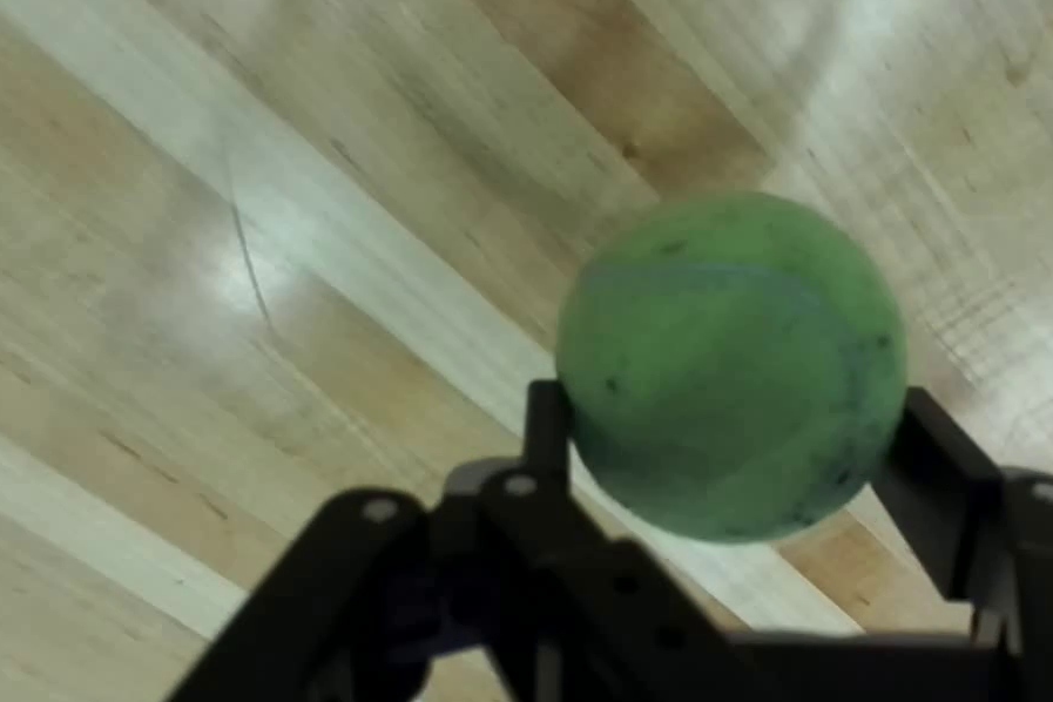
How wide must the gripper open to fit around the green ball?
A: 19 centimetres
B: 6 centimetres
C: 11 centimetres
B
